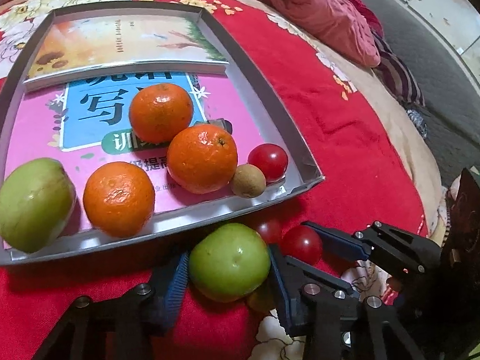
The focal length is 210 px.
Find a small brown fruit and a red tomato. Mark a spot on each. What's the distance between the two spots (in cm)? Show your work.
Small brown fruit: pixel (249, 180), depth ~ 13.3 cm
Red tomato: pixel (268, 162), depth ~ 14.4 cm
Offset in the image plane ~ 1.9 cm
Depth offset = 14.4 - 13.3 = 1.1 cm
Straight-line distance = sqrt(offset in the image plane**2 + depth offset**2) = sqrt(1.9**2 + 1.1**2) = 2.2 cm
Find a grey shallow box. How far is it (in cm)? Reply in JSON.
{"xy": [262, 86], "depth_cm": 18.4}
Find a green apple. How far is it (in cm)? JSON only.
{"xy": [229, 261], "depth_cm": 8.9}
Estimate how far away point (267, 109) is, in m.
0.18
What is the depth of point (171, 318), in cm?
7.3
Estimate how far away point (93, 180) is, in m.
0.09
